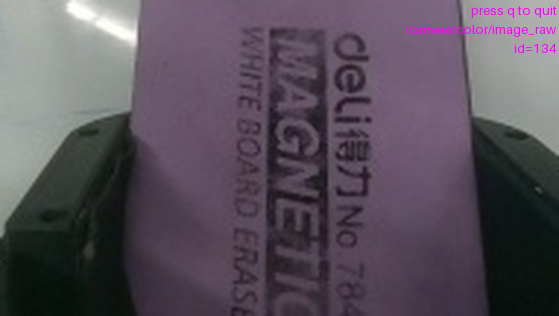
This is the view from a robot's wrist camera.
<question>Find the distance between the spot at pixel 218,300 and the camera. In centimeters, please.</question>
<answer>7.8 centimeters</answer>
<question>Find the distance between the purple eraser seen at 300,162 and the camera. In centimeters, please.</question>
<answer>8.1 centimeters</answer>
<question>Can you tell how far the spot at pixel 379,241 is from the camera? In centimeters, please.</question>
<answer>7.9 centimeters</answer>
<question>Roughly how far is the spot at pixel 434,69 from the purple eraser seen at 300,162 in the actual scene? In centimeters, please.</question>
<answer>2.2 centimeters</answer>
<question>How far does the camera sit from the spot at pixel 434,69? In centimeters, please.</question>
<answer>8.5 centimeters</answer>
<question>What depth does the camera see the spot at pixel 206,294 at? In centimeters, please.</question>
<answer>7.8 centimeters</answer>
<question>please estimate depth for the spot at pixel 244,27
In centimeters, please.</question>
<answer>8.6 centimeters</answer>
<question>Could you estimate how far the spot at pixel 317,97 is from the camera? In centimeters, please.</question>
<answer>8.3 centimeters</answer>
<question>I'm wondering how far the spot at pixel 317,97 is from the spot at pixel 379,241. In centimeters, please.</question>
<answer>2.0 centimeters</answer>
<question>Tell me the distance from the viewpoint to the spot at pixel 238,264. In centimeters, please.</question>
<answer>7.8 centimeters</answer>
